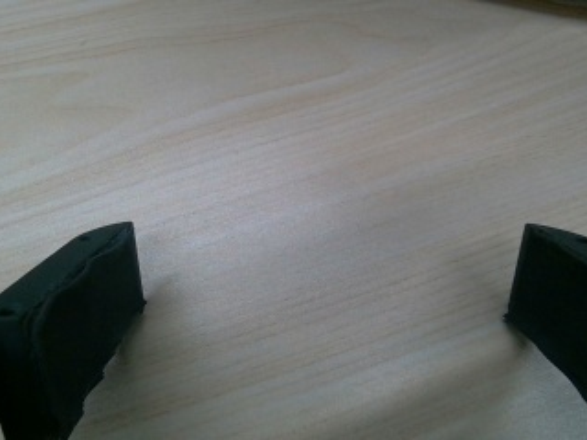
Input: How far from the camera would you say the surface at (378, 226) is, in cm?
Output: 10.8 centimetres
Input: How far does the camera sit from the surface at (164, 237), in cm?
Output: 10.8 centimetres
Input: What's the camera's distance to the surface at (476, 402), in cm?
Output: 9.0 centimetres
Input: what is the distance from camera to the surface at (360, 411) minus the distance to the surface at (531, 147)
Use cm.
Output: -2.9 centimetres
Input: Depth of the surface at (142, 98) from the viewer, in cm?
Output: 12.9 centimetres
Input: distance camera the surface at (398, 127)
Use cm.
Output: 12.3 centimetres
